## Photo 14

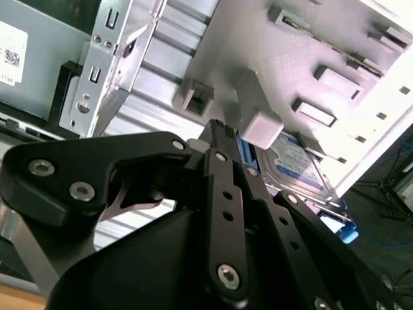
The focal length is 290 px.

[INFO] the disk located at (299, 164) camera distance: 0.318 m
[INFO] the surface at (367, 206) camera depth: 1.489 m
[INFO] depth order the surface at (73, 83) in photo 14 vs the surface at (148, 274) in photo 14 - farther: the surface at (73, 83) in photo 14
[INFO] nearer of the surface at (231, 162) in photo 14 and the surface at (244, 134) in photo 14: the surface at (231, 162) in photo 14
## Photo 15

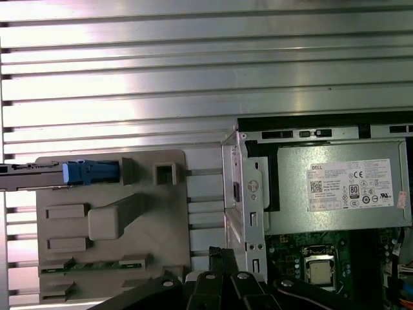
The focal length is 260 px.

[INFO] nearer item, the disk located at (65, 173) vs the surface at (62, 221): the disk located at (65, 173)
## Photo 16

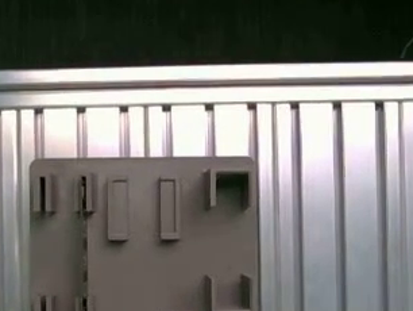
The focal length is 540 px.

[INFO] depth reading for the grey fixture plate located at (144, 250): 0.474 m
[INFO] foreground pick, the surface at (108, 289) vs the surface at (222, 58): the surface at (108, 289)
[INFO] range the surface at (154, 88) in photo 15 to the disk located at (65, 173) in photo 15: 0.211 m
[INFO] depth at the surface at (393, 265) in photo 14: 1.763 m
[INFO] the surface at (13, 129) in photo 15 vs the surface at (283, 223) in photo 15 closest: the surface at (283, 223) in photo 15
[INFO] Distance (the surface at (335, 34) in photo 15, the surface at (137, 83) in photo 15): 0.314 m
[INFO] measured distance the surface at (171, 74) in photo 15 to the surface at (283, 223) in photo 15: 0.272 m
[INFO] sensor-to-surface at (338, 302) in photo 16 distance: 0.501 m
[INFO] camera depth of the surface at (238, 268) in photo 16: 0.484 m
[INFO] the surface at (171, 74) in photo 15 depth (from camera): 0.384 m
